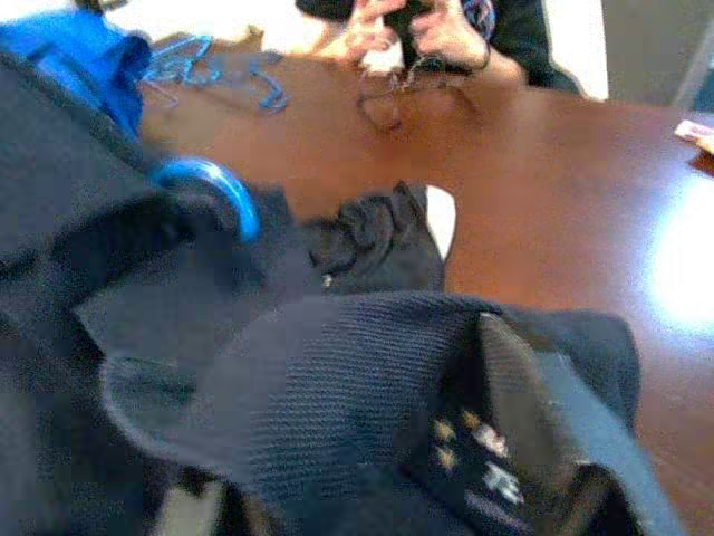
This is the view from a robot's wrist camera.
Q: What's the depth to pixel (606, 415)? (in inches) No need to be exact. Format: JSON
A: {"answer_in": 3}
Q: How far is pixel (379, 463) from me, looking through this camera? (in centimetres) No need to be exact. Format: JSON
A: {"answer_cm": 8}
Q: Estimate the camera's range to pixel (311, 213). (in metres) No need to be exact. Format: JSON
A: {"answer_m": 0.43}
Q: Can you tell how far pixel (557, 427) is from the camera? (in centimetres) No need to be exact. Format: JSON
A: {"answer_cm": 7}
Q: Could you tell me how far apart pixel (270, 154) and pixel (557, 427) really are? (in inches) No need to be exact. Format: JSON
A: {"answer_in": 19}
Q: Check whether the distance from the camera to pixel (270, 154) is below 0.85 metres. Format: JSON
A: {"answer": true}
